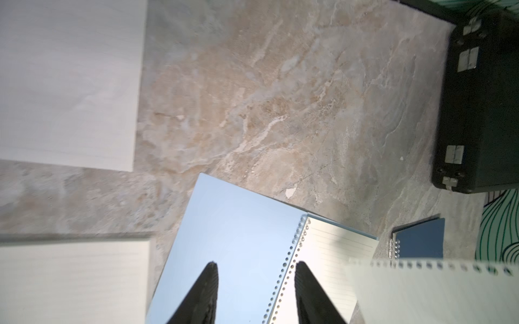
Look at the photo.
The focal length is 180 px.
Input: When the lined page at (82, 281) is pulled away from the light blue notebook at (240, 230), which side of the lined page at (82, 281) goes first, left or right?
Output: left
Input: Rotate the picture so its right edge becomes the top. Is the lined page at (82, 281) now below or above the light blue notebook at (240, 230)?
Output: below
